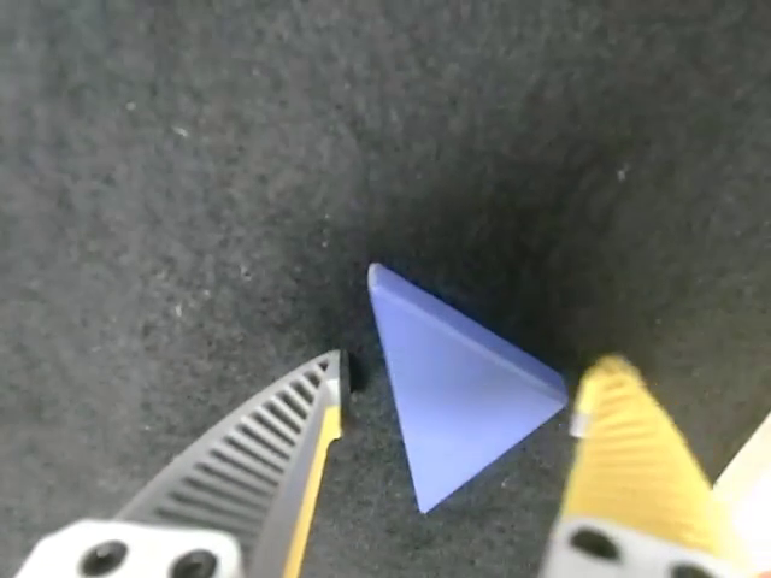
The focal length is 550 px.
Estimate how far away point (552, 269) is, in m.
0.099
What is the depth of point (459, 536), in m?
0.141
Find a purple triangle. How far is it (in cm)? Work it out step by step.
Location: (458, 390)
Edge pixels: (392, 389), (532, 357)
Size in pixels = √((532 − 392)² + (389 − 357)²) = 144 px
Real size ≈ 2.8 cm
Depth = focal length × real size ÷ size in pixels = 550 × 2.8 ÷ 144 = 10.7 cm
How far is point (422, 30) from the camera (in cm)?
7.8
